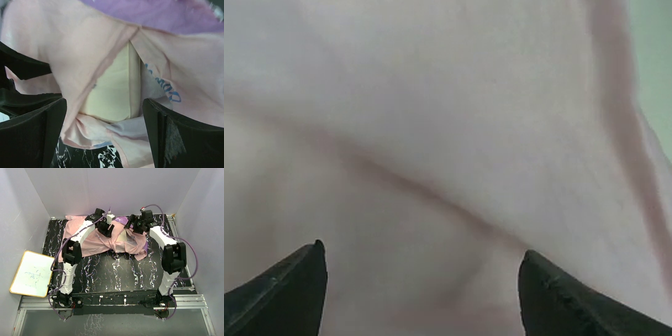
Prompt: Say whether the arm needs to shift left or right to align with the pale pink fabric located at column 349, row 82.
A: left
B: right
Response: A

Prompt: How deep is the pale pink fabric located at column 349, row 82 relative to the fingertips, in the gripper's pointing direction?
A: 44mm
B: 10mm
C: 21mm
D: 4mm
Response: A

